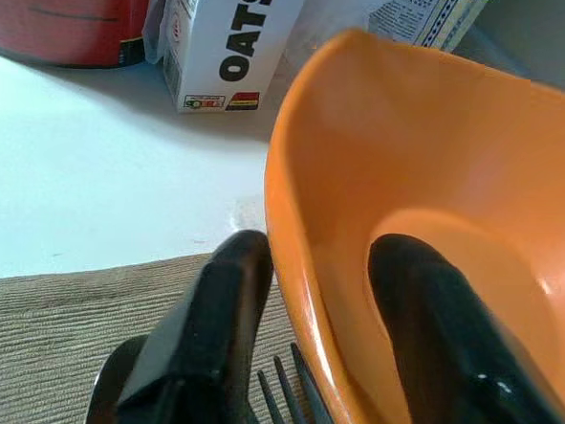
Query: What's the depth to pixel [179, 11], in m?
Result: 0.160 metres
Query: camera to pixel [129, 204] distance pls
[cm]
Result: 14.7 centimetres
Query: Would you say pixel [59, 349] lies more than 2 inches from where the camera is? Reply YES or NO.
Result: YES
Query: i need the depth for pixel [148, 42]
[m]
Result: 0.183 metres
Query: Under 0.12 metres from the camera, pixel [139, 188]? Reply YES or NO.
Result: NO
